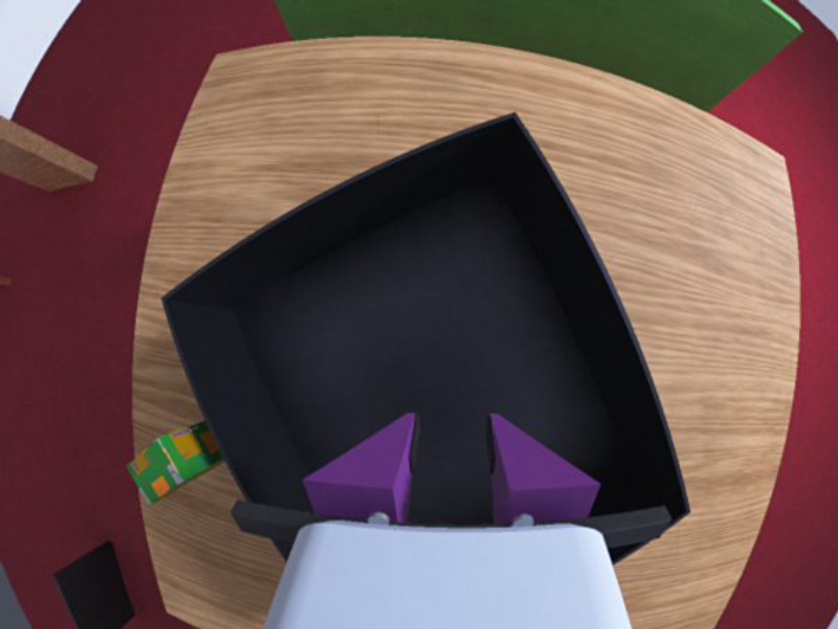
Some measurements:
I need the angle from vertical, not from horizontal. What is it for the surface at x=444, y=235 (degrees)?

90

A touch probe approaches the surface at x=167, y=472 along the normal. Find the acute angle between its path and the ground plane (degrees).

89

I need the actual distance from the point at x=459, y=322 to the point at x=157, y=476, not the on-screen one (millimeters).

232

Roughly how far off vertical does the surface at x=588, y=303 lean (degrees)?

0

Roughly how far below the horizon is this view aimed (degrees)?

85

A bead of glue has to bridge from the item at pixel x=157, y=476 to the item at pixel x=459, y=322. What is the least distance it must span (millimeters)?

22

